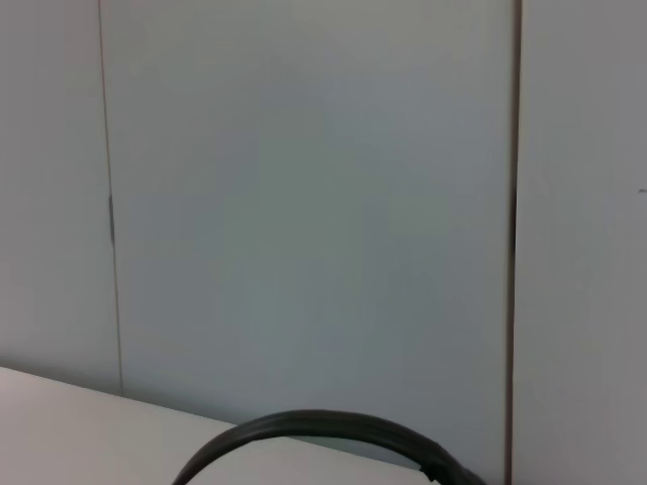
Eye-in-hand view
real distance the point at (236, 66) to the point at (267, 377): 10.6 in
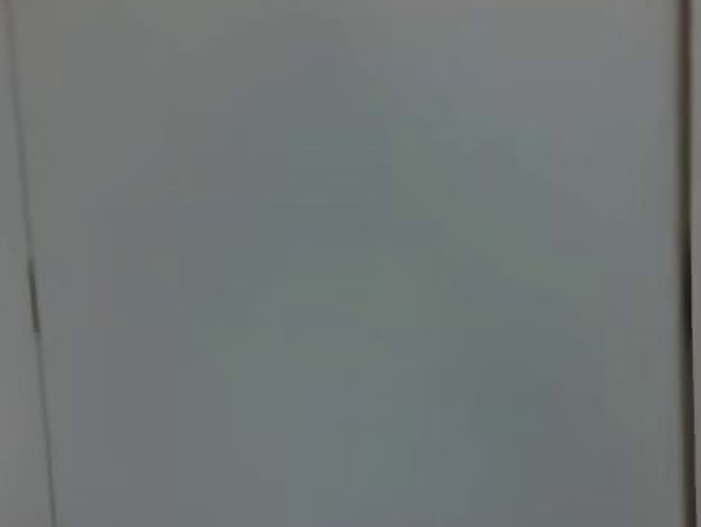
real distance the point at (396, 506) to the point at (92, 328): 8.5 in
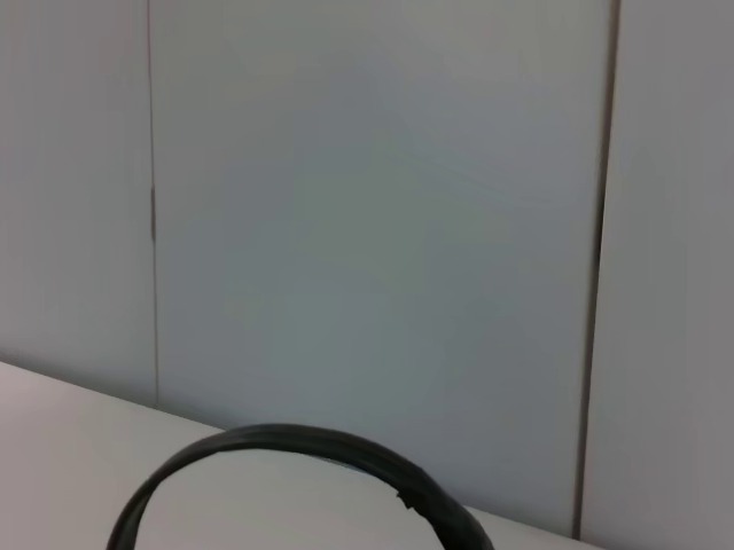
real distance the point at (100, 228) to the point at (56, 370): 7.0 in
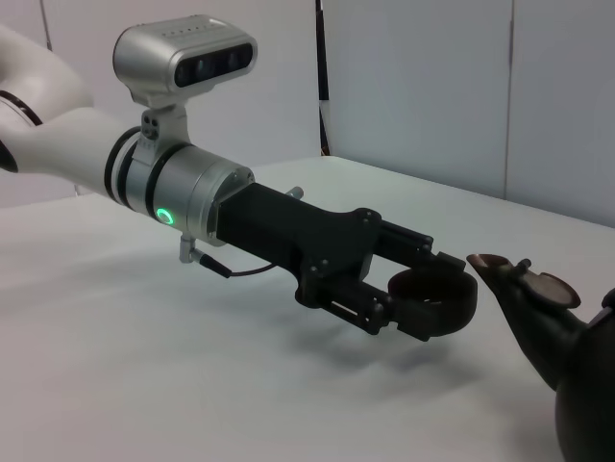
real distance the point at (36, 113) to the point at (290, 129): 23.3 in
